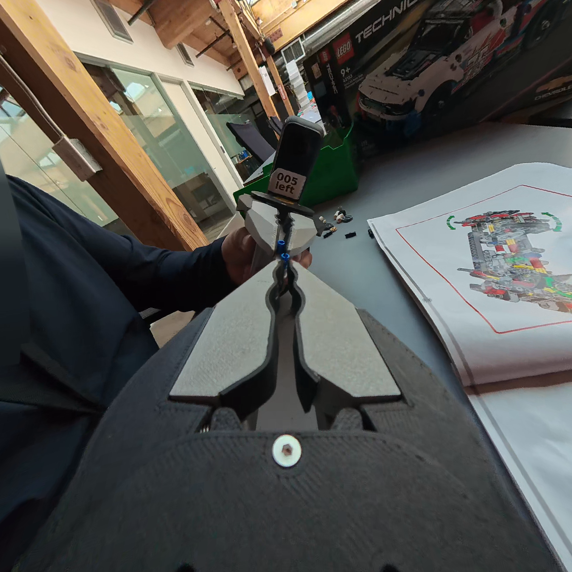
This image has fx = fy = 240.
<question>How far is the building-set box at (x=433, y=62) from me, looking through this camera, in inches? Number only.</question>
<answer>17.9</answer>
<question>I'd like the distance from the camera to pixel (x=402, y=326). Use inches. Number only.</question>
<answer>7.9</answer>
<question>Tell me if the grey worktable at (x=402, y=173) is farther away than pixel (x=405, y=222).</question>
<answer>yes</answer>
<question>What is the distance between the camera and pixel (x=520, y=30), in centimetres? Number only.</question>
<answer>37.9</answer>
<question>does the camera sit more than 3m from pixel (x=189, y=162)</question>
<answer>yes</answer>
